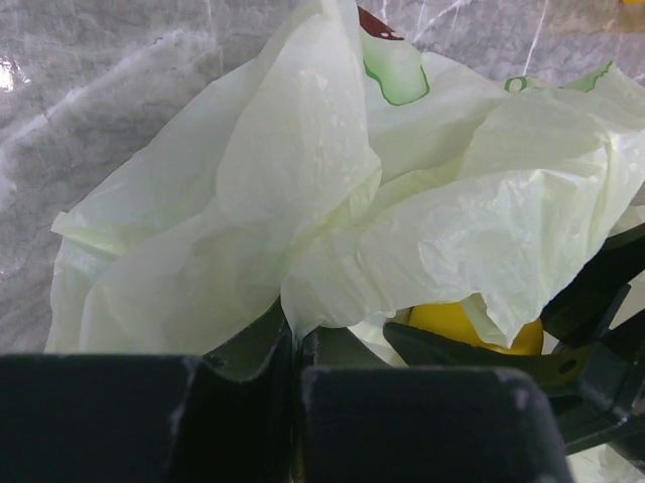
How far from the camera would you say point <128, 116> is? Approximately 0.141 m
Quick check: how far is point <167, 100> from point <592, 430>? Approximately 0.186 m
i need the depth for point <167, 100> Approximately 0.147 m
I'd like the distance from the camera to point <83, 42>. Approximately 0.129 m
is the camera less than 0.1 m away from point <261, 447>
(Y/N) Y
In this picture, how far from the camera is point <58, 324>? Approximately 0.141 m
